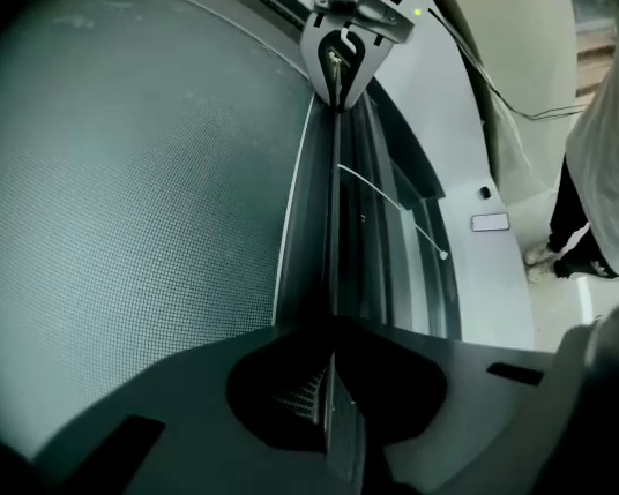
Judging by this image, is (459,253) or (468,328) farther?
(459,253)

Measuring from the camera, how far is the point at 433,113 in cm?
38.1

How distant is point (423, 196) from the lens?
735mm

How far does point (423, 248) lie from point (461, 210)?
273 millimetres

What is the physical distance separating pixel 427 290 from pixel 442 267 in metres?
0.13

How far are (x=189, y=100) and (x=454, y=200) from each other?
39.49 inches

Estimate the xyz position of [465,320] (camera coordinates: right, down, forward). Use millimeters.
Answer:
(628, 312, 526)

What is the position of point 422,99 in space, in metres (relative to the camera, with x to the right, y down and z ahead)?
(0.324, -0.438, 0.349)

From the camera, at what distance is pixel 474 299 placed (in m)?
0.52

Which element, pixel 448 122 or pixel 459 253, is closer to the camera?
pixel 448 122

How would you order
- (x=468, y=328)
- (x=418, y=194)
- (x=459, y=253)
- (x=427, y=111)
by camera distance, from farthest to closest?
(x=418, y=194) > (x=459, y=253) > (x=468, y=328) > (x=427, y=111)

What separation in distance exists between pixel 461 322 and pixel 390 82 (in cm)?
88.9

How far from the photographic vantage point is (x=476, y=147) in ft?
1.44

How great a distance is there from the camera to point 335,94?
0.15 meters

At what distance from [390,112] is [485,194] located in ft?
1.98

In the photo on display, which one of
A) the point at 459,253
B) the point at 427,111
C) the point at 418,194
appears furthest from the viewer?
the point at 418,194

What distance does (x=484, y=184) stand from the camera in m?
0.55

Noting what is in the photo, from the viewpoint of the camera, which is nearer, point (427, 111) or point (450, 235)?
point (427, 111)

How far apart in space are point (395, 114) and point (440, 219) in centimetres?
55.3

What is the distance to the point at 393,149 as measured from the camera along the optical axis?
518 millimetres

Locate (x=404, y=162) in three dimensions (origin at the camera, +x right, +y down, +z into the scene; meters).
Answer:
(0.363, -0.330, 0.565)

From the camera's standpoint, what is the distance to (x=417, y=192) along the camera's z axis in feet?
2.31

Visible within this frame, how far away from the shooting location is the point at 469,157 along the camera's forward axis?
0.49 metres
